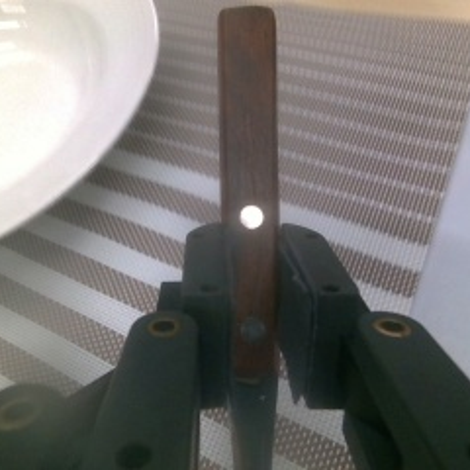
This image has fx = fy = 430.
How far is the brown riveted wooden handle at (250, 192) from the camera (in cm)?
8.8
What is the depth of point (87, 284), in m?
0.177
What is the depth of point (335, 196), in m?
0.177
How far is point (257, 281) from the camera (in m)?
0.084
